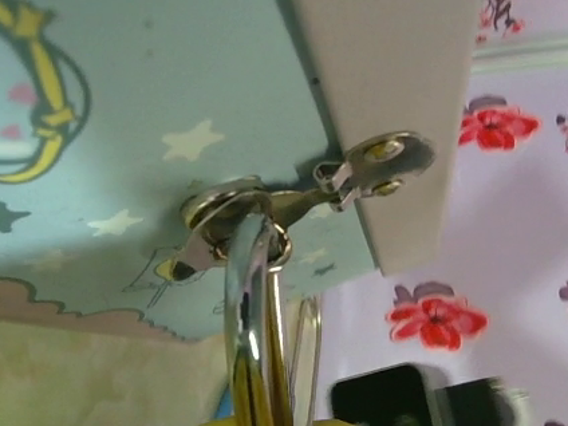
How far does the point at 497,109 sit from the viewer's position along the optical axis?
0.734 m

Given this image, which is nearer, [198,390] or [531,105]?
[198,390]

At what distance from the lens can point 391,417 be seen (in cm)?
18.2

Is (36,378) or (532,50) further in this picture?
(532,50)

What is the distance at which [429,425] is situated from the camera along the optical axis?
176 mm

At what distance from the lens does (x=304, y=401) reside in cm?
48.6

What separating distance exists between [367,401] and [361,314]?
1.623 feet

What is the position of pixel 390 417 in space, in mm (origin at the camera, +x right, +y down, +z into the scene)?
(38, 72, 182)

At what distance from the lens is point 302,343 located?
1.638 ft

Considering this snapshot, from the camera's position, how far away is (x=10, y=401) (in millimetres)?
140

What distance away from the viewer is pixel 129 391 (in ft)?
0.655

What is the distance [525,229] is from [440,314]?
0.153 meters

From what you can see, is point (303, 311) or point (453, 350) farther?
point (453, 350)

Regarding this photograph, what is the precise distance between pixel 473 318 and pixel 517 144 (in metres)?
0.244

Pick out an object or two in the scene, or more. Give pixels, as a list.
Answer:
- cartoon tin (46, 89)
- metal clasp (374, 166)

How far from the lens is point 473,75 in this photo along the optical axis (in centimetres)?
76.0

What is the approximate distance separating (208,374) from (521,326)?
47.9cm

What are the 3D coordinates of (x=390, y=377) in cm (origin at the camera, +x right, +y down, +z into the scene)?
(3.8, 5.9, 18.7)
